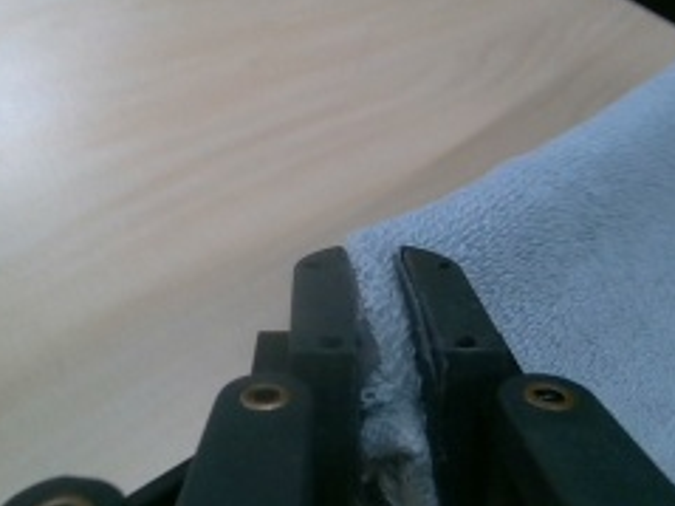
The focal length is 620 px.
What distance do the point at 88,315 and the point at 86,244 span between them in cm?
3.1

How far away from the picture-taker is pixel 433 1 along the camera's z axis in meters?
0.436

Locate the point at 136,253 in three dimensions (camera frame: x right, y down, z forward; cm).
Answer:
(-7.4, 0.0, 22.2)

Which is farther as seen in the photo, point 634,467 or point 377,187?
point 377,187

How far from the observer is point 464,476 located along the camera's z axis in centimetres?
8.0

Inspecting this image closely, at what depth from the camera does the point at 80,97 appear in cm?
27.1

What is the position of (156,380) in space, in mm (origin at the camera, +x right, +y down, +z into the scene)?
(-57, 40, 192)

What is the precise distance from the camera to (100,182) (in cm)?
24.0

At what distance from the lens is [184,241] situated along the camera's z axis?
0.232 meters

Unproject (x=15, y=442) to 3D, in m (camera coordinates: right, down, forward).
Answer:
(-0.091, 0.053, 0.168)

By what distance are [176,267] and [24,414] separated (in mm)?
73

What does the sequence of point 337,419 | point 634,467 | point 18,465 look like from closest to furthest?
point 634,467 → point 337,419 → point 18,465

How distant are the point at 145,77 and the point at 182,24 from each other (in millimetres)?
57

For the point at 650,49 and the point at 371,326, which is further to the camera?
the point at 650,49

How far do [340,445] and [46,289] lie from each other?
15.7 centimetres

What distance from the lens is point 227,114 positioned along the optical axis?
0.290 meters

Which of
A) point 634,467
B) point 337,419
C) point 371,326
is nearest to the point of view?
point 634,467

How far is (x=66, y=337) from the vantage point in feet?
0.632

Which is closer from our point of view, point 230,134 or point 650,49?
point 230,134

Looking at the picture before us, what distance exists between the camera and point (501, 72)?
1.292 feet

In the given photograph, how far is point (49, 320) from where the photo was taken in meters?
0.195

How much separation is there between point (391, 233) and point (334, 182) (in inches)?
5.90

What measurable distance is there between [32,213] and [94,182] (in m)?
0.028
